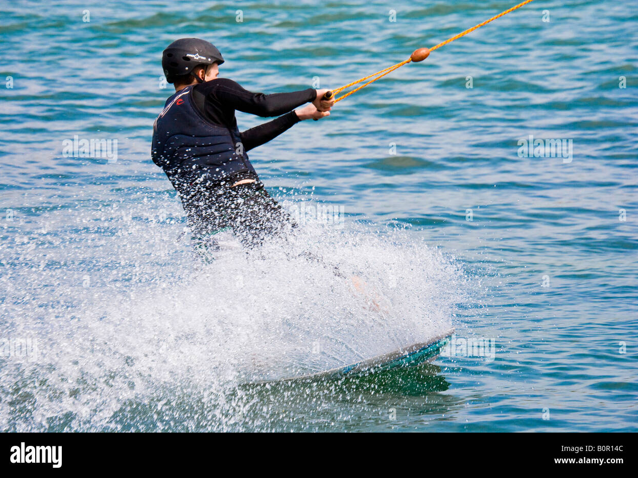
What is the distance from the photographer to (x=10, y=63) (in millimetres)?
28695

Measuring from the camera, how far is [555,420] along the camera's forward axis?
923cm

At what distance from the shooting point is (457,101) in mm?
25253

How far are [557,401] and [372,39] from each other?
859 inches

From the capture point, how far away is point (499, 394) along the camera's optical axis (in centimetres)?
997

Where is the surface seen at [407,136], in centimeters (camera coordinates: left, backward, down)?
(-128, -2275, -149)

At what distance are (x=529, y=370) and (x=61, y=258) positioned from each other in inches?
197

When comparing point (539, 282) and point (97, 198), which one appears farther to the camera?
point (97, 198)

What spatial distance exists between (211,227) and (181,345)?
0.77 m

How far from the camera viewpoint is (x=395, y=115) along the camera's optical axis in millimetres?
24533

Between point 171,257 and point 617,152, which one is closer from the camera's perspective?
point 171,257

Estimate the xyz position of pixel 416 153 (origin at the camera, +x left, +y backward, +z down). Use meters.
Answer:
(-1.32, -21.33, -1.16)

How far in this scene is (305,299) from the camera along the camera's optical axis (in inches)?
413

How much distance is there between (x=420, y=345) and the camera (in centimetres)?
1029

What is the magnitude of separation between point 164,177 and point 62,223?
3403 mm

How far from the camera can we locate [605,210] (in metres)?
17.4

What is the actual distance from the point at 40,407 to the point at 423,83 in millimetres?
18651

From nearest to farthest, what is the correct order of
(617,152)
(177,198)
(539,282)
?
(539,282)
(177,198)
(617,152)

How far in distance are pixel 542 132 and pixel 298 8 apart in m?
12.7

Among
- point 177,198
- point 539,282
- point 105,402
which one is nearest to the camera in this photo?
point 105,402

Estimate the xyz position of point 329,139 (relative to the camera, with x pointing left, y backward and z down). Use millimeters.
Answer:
(-156, -22875, -1449)

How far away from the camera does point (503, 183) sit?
1933 cm

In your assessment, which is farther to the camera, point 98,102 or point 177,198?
point 98,102
